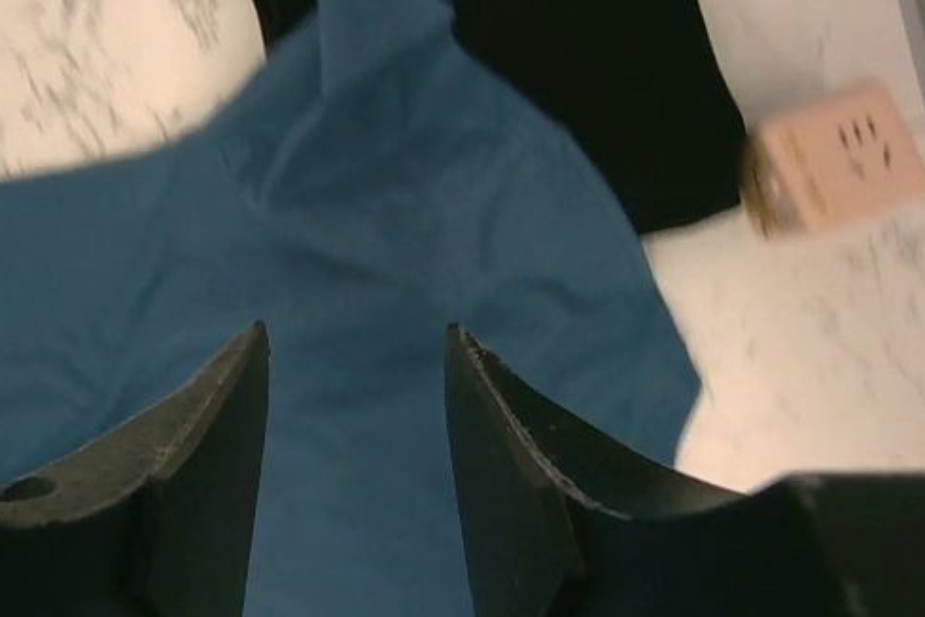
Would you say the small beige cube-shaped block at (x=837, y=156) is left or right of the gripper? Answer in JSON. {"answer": "right"}
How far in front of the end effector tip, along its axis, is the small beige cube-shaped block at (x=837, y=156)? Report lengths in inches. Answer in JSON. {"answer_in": 6.2}
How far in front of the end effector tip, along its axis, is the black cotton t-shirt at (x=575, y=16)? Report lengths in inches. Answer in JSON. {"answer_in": 9.6}
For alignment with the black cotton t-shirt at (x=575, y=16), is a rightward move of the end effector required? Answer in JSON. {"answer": true}
